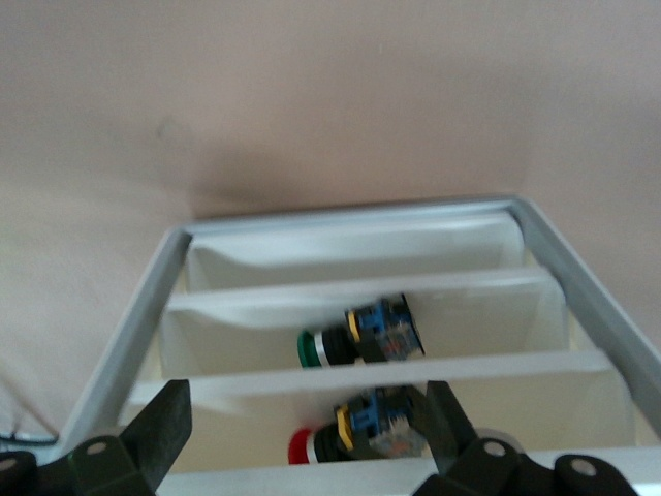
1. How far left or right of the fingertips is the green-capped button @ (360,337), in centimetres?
2.7 cm to the right
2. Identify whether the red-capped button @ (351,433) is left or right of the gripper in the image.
right
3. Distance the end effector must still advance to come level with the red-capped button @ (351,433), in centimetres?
3.6 cm
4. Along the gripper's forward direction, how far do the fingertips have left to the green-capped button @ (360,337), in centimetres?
8.7 cm
